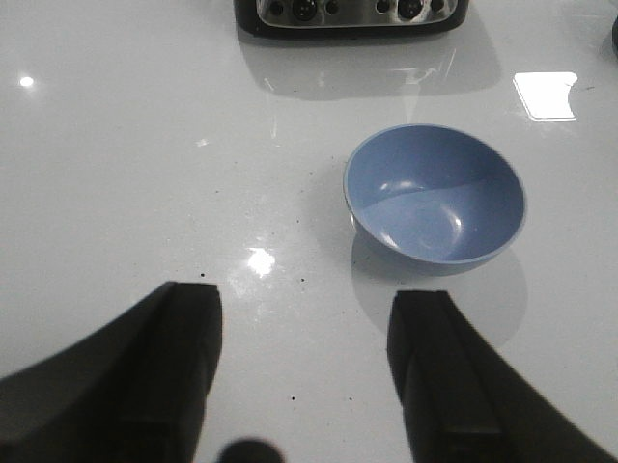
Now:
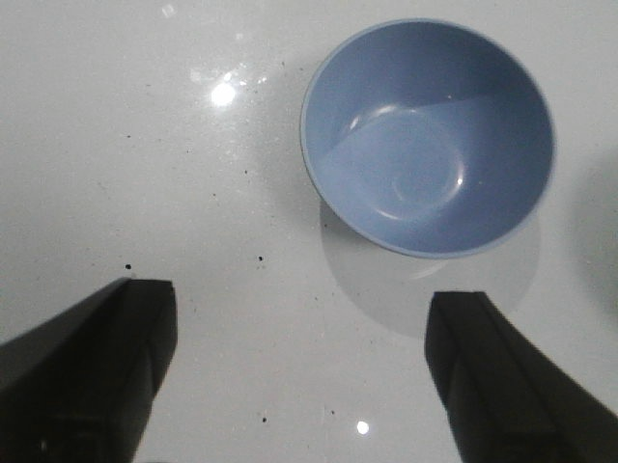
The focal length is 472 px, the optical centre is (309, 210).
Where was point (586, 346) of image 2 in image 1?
[569, 374]
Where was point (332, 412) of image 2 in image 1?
[349, 398]
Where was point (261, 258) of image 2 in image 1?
[303, 280]
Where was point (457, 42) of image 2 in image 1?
[455, 142]
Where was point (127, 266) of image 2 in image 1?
[201, 275]
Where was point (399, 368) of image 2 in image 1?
hidden
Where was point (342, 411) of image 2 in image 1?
[359, 402]
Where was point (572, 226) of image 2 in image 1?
[551, 282]
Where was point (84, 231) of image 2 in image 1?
[173, 248]
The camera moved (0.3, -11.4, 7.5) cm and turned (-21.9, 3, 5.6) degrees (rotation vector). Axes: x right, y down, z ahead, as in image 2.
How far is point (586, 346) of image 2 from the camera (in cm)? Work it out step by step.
In image 1: (569, 374)
Lens distortion: small
Corrected for the turn = (569, 374) rotated by (21.9, -3, -5.6) degrees = (532, 163)
Parallax in y = 163 − 346 = -183 px
Pixels from centre = 163 − 210 = -47 px
Depth = (focal length × move down − pixels from centre × move ahead) ÷ parallax = (472 × (-11.4) − (-47) × 7.5) ÷ (-183) = (-5380.8 − (-352.5)) ÷ (-183) = -5028.3 ÷ (-183) = 27.5 cm
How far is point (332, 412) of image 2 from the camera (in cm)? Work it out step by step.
In image 1: (349, 398)
Lens distortion: small
Corrected for the turn = (349, 398) rotated by (21.9, -3, -5.6) degrees = (330, 205)
Parallax in y = 205 − 412 = -207 px
Pixels from centre = 205 − 210 = -5 px
Depth = (focal length × move down − pixels from centre × move ahead) ÷ parallax = (472 × (-11.4) − (-5) × 7.5) ÷ (-207) = (-5380.8 − (-37.5)) ÷ (-207) = -5343.3 ÷ (-207) = 25.8 cm
